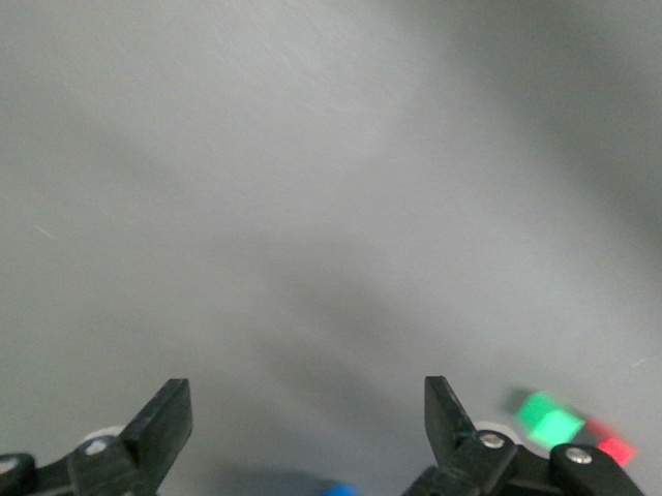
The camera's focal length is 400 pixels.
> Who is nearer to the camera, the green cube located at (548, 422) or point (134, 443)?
point (134, 443)
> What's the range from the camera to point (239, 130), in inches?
approx. 14 in
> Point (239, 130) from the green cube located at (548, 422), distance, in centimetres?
approx. 44 cm
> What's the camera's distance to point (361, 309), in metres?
approx. 0.41 m
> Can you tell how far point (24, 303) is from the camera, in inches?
approx. 16 in
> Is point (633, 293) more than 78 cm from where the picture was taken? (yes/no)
no
